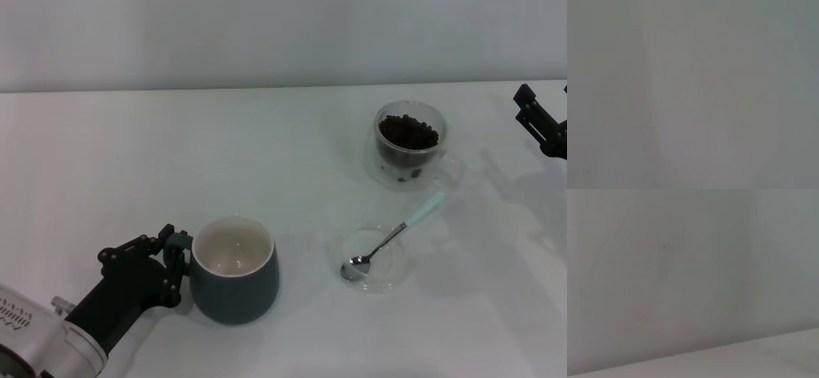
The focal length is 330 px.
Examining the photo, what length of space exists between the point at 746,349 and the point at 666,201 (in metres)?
0.255

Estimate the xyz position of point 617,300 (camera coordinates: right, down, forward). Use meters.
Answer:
(-0.100, 0.023, 0.444)

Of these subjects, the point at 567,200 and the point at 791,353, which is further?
the point at 791,353

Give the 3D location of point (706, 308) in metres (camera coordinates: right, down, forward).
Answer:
(0.021, 0.037, 0.505)

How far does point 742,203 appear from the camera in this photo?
0.491 meters

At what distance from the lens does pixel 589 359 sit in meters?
0.442

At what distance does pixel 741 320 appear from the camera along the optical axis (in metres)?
0.544

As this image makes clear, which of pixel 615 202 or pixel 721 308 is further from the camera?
pixel 721 308

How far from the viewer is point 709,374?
433mm

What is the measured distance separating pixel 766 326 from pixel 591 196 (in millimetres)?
350

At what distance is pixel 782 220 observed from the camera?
21.11 inches

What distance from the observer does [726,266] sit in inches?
19.83

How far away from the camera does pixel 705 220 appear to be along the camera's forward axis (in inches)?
18.44

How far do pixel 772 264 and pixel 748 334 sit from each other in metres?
0.125

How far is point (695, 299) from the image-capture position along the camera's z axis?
492 millimetres

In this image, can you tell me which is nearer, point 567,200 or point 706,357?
point 567,200

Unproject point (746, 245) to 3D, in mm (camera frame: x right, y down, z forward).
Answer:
(84, -59, 512)

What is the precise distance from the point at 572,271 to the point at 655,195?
0.146m

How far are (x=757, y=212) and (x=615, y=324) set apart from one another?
26.9 centimetres

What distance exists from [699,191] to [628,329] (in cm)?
21.6

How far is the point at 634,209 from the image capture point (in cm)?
43.9
